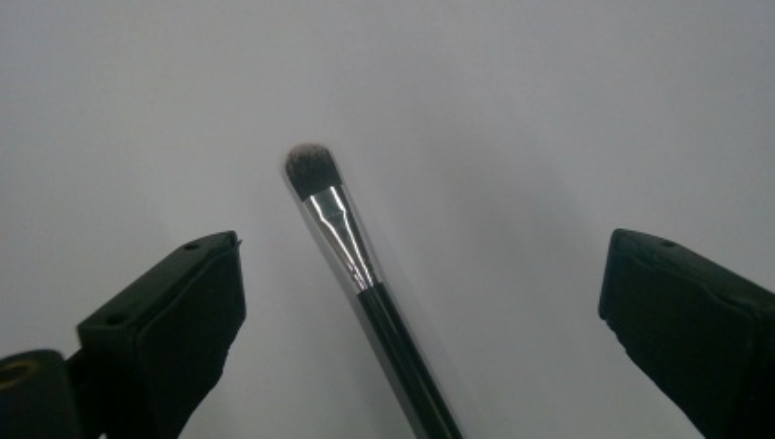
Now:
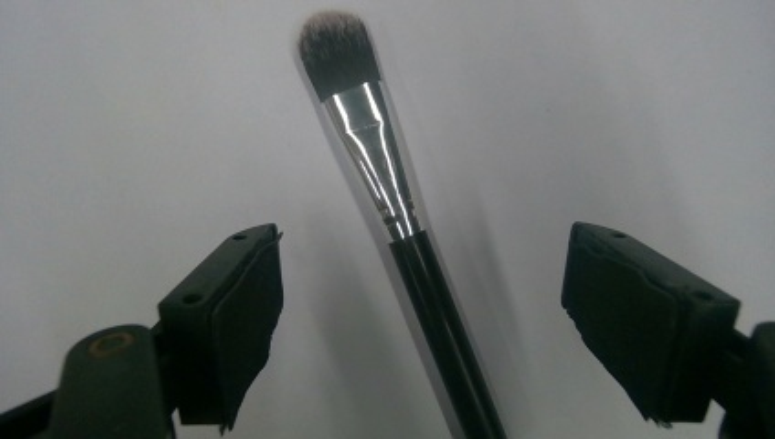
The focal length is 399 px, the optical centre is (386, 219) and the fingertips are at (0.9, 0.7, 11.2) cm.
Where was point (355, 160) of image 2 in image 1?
[329, 239]
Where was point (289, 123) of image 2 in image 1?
[279, 219]
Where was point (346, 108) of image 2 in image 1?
[319, 204]
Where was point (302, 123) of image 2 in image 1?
[289, 219]
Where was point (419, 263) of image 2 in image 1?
[380, 307]
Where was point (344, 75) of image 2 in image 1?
[316, 183]
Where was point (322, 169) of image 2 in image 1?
[306, 250]
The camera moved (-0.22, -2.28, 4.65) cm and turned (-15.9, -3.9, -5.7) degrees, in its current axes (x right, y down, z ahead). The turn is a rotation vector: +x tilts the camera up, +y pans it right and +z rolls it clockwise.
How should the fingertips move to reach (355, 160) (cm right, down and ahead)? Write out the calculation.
Match in image 1: (329, 239)
Lens distortion: small
With the camera's turn undone = (329, 239) rotated by (15.9, 3.9, 5.7) degrees = (359, 122)
Disparity in y = 122 - 160 = -38 px
Pixels from centre = 122 - 219 = -97 px
Depth = (focal length × move down - pixels from centre × move ahead) / disparity = (399 × (-2.28) - (-97) × 4.65) / (-38) = (-909.72 - (-451.05)) / (-38) = -458.67 / (-38) = 12.1 cm
Right of the camera = (x - centre x) × depth / focal length = (355 - 386) × 12.1 / 399 = -0.9 cm
Down from the camera = (y - centre y) × depth / focal length = (160 - 219) × 12.1 / 399 = -1.8 cm
Offset = (right, down, depth) - fingertips = (-0.9, -1.8, 12.1) - (0.9, 0.7, 11.2) = (-1.8, -2.5, 0.9) cm
Between the fingers? no
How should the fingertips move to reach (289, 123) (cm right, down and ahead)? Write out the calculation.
Match in image 1: (279, 219)
Lens distortion: small
With the camera's turn undone = (279, 219) rotated by (15.9, 3.9, 5.7) degrees = (310, 97)
Disparity in y = 97 - 123 = -26 px
Pixels from centre = 97 - 219 = -122 px
Depth = (focal length × move down - pixels from centre × move ahead) / disparity = (399 × (-2.28) - (-122) × 4.65) / (-26) = (-909.72 - (-567.3)) / (-26) = -342.42 / (-26) = 13.2 cm
Right of the camera = (x - centre x) × depth / focal length = (289 - 386) × 13.2 / 399 = -3.2 cm
Down from the camera = (y - centre y) × depth / focal length = (123 - 219) × 13.2 / 399 = -3.2 cm
Offset = (right, down, depth) - fingertips = (-3.2, -3.2, 13.2) - (0.9, 0.7, 11.2) = (-4.1, -3.9, 2.0) cm
Between the fingers? no
